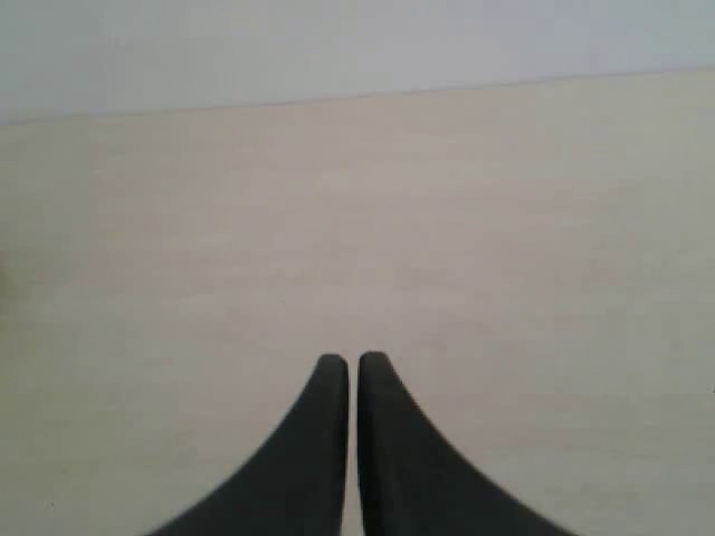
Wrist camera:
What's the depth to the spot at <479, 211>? Looks like 45.4 cm.
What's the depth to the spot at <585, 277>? Looks like 38.0 cm.
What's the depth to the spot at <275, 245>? Looks like 45.3 cm.
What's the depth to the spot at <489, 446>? Looks like 29.3 cm.
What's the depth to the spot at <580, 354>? Looks like 33.1 cm.
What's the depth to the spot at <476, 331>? Looks like 35.5 cm.
